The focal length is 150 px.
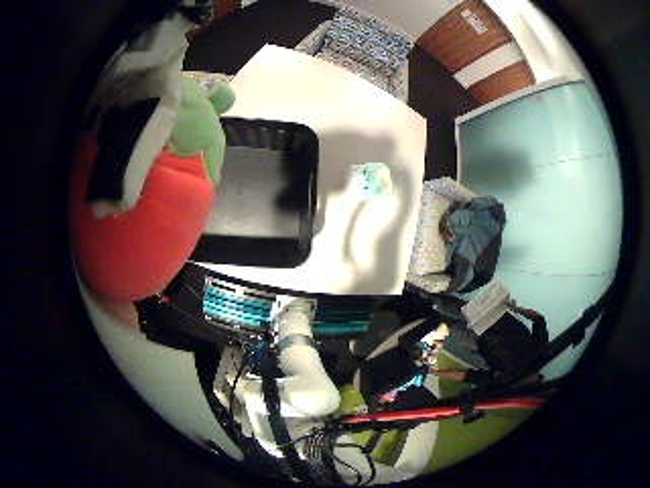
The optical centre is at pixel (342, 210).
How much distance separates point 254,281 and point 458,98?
4.317m

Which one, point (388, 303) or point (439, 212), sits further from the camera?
point (388, 303)

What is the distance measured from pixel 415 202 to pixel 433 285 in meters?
0.681

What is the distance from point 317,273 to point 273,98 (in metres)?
0.555

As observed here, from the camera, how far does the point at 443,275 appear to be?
1.005m

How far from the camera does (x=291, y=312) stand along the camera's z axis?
1.287ft

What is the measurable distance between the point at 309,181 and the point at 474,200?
1.413 m

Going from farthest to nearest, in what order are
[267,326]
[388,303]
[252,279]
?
[388,303] > [267,326] > [252,279]

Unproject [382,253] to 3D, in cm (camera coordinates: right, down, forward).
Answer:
(13.4, 15.6, 49.9)

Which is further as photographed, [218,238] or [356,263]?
[356,263]

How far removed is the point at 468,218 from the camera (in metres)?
1.013

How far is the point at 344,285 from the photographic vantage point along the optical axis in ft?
1.455

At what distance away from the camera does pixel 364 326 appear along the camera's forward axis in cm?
50.3

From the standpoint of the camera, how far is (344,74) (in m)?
0.486

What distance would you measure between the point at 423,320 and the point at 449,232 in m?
0.723

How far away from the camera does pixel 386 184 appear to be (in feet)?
1.362

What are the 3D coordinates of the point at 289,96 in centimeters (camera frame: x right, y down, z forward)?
(-17.6, -35.8, 40.6)

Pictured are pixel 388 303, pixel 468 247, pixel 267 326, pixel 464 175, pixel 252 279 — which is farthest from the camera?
pixel 464 175

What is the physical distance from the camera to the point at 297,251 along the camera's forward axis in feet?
1.084

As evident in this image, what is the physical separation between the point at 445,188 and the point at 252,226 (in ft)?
3.916

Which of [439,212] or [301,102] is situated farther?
[439,212]

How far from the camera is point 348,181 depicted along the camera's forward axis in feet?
1.532

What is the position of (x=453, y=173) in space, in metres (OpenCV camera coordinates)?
(1.716, -0.522, 2.010)
